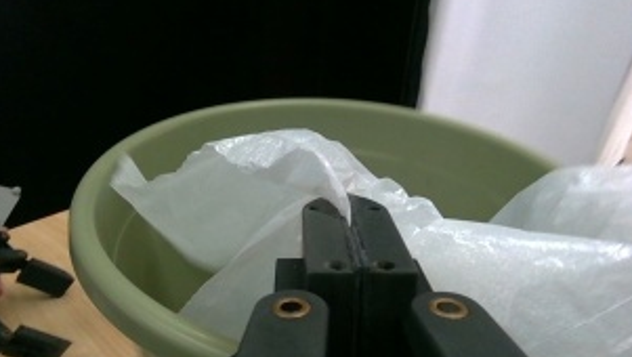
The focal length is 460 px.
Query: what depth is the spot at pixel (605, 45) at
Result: ~1.56 m.
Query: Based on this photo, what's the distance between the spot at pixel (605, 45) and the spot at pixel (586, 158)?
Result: ~0.40 m.
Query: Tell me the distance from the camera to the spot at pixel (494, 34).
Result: ~1.74 m.
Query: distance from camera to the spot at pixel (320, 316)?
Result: ~0.07 m.
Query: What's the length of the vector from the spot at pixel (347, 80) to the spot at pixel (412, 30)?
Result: ~0.28 m.
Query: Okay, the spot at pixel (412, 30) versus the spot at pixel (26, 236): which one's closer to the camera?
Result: The spot at pixel (26, 236).
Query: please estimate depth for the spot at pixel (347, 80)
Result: ~1.66 m.
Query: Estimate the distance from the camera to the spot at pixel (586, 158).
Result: ~1.70 m.
